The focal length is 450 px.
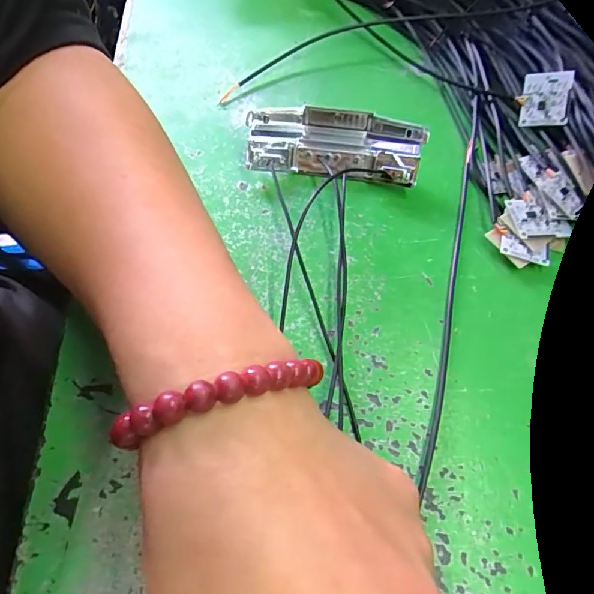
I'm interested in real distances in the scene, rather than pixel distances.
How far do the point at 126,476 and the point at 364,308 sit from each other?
0.131m

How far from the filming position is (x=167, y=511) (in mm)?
109

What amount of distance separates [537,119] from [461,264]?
10.8 cm

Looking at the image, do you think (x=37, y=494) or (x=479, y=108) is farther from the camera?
(x=479, y=108)

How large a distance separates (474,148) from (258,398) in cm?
22.2

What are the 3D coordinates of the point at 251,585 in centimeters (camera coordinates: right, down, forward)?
(-1.1, 6.6, 10.4)

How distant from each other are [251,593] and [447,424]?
122 millimetres

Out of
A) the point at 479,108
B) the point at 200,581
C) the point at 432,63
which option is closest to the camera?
the point at 200,581

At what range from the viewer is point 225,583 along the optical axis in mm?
105

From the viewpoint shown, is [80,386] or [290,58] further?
[290,58]

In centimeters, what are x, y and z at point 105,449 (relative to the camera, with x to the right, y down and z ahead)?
(-8.3, 6.6, 19.5)

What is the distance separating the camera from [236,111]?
29.5 cm

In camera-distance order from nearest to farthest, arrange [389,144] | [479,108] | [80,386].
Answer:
1. [80,386]
2. [389,144]
3. [479,108]

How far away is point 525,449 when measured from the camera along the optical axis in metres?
0.193

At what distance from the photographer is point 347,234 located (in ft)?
0.805

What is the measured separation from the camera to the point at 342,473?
0.128m

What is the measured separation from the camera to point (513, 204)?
24.3 cm

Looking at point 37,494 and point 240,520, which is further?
point 37,494

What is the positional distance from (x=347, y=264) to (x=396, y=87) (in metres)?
0.152

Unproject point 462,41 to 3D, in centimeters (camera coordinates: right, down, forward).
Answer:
(11.5, -17.9, 31.6)

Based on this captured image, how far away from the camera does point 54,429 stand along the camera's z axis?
0.200 metres

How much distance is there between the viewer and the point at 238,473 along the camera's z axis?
10.9 cm

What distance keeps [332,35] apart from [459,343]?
0.233 meters
